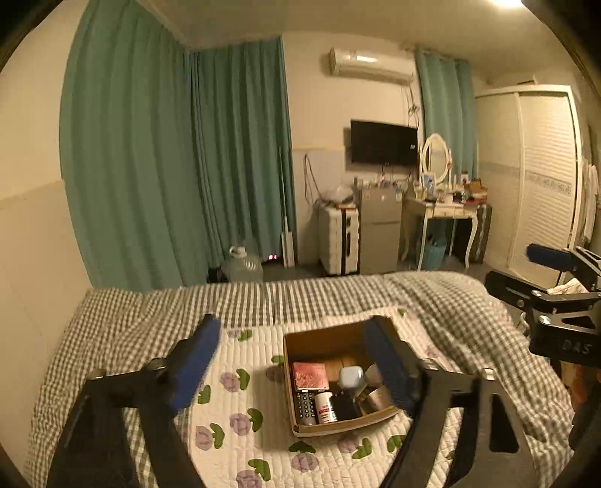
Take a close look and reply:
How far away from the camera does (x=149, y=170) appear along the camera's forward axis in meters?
1.176

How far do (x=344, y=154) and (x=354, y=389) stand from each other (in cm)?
208.0

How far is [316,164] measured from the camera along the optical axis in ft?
6.757

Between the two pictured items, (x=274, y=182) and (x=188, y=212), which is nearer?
(x=188, y=212)

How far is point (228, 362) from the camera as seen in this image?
1.499ft

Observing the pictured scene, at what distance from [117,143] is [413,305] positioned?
1.487m

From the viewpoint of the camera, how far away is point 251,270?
170.7cm

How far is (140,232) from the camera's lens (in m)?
1.139

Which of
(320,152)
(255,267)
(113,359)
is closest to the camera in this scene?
(113,359)

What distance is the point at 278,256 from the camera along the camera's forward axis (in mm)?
2463

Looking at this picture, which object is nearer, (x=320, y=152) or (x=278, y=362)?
(x=278, y=362)

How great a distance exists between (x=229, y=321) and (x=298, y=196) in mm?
1793

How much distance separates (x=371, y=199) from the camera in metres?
1.812

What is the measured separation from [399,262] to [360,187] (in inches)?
36.86

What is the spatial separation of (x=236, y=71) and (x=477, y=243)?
3072 millimetres

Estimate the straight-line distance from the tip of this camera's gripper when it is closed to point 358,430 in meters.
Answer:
0.375

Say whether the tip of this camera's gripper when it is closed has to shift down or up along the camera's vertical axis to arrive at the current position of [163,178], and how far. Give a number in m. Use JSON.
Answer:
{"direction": "up", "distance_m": 0.579}

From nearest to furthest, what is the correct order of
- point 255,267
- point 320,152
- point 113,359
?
point 113,359 → point 255,267 → point 320,152

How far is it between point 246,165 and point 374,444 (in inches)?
88.65

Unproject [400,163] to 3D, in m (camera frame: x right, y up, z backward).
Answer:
(1.071, 0.931, -1.979)

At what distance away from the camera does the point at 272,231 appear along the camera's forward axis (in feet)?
7.736

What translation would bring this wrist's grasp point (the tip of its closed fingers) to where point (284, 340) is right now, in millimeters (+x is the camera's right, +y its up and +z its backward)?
(-15, -119, -277)

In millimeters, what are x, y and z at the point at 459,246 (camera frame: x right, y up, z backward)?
(1910, 120, -2127)

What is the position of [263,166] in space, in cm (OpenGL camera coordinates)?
(-27.9, 88.1, -212.0)

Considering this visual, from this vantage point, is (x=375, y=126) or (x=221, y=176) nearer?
(x=375, y=126)

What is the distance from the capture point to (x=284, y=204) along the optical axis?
227.2 centimetres

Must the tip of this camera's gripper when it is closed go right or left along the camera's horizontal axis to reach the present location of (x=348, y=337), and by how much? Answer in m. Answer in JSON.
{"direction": "right", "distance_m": 0.118}
